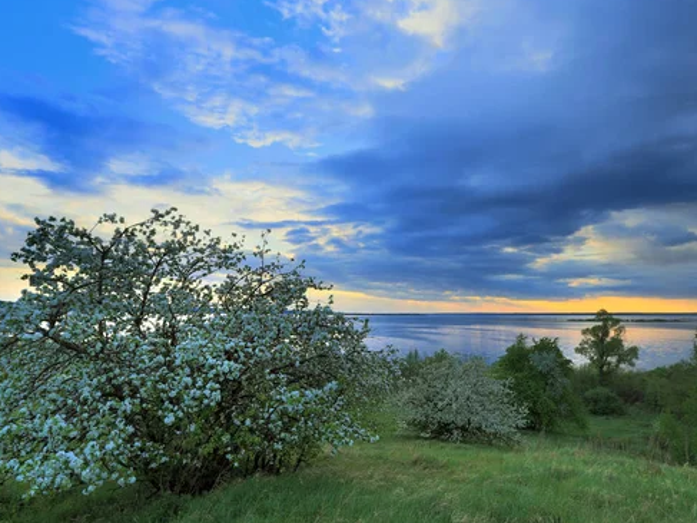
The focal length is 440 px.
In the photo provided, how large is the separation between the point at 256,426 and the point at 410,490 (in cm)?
337

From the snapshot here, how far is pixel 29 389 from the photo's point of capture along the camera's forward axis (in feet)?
28.2

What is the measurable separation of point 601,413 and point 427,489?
236 ft

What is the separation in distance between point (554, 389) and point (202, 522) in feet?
145

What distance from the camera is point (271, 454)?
405 inches

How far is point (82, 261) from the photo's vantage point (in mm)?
9199

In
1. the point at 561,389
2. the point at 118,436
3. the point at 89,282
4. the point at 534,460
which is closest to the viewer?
the point at 118,436

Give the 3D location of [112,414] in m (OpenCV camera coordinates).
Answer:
(-4.21, 2.76, 8.16)

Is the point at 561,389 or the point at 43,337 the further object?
the point at 561,389

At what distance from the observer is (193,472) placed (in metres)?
9.74

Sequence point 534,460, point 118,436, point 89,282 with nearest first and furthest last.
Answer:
point 118,436
point 89,282
point 534,460

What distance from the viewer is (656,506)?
8.02 m

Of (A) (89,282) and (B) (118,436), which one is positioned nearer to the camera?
(B) (118,436)

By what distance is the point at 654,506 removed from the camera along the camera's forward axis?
802 cm

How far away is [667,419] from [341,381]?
50638 millimetres

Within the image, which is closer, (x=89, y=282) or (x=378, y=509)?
(x=378, y=509)

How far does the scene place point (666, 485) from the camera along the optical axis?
374 inches

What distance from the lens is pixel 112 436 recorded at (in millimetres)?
7197

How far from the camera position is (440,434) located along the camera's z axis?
87.9 feet

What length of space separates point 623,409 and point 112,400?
256 feet

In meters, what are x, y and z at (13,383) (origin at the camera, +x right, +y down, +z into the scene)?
(-6.37, 2.34, 8.82)

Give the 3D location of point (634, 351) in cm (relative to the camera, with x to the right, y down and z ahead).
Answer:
(5012, 1588, 7457)

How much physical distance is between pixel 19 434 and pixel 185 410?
9.99ft
